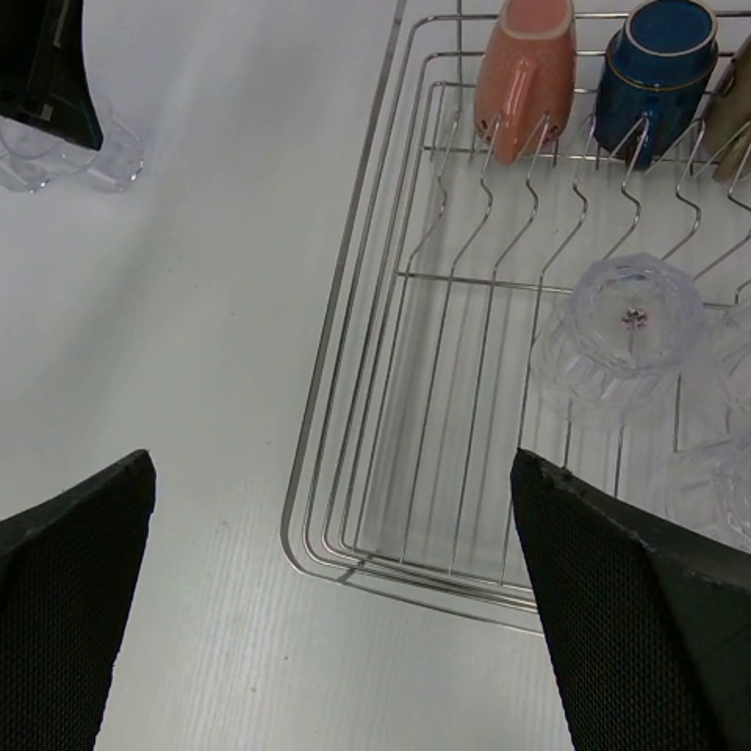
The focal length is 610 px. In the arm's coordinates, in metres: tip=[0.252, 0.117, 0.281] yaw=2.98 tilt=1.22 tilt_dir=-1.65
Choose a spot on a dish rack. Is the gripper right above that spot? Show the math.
Dish rack: at (462, 246)
Where the gripper would land: (419, 546)
Error right in the picture ≈ 0.044 m
Error up in the picture ≈ 0.216 m
Picture right, in the arm's axes = (cos(yaw), sin(yaw)) = (cos(2.98), sin(2.98)) = (-0.987, 0.161)
Picture up, in the arm's axes = (-sin(yaw), cos(yaw)) = (-0.161, -0.987)
Move = error right × picture right + error up × picture up = 0.044 × (-0.987, 0.161) + 0.216 × (-0.161, -0.987) = (-0.078, -0.206) m
Goal = tip + move = (0.252, 0.117) + (-0.078, -0.206) = (0.174, -0.089) m
Distance to move = √((-0.078)² + (-0.206)²) = 0.220 m
Lined up (within 0.02 m)? 0.220 ≥ 0.02, so no
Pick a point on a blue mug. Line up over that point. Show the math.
Blue mug: at (661, 61)
Where the gripper would land: (419, 546)
Error right in the picture ≈ 0.165 m
Error up in the picture ≈ 0.263 m
Picture right, in the arm's axes = (cos(yaw), sin(yaw)) = (cos(2.98), sin(2.98)) = (-0.987, 0.161)
Picture up, in the arm's axes = (-sin(yaw), cos(yaw)) = (-0.161, -0.987)
Move = error right × picture right + error up × picture up = 0.165 × (-0.987, 0.161) + 0.263 × (-0.161, -0.987) = (-0.205, -0.233) m
Goal = tip + move = (0.252, 0.117) + (-0.205, -0.233) = (0.047, -0.116) m
Distance to move = √((-0.205)² + (-0.233)²) = 0.310 m
Lined up before the move (within 0.02 m)? 0.310 ≥ 0.02, so no
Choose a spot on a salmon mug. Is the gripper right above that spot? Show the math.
Salmon mug: at (529, 63)
Where the gripper would land: (419, 546)
Error right in the picture ≈ 0.091 m
Error up in the picture ≈ 0.276 m
Picture right, in the arm's axes = (cos(yaw), sin(yaw)) = (cos(2.98), sin(2.98)) = (-0.987, 0.161)
Picture up, in the arm's axes = (-sin(yaw), cos(yaw)) = (-0.161, -0.987)
Move = error right × picture right + error up × picture up = 0.091 × (-0.987, 0.161) + 0.276 × (-0.161, -0.987) = (-0.134, -0.258) m
Goal = tip + move = (0.252, 0.117) + (-0.134, -0.258) = (0.118, -0.141) m
Distance to move = √((-0.134)² + (-0.258)²) = 0.291 m
Lined up (within 0.02 m)? 0.291 ≥ 0.02, so no
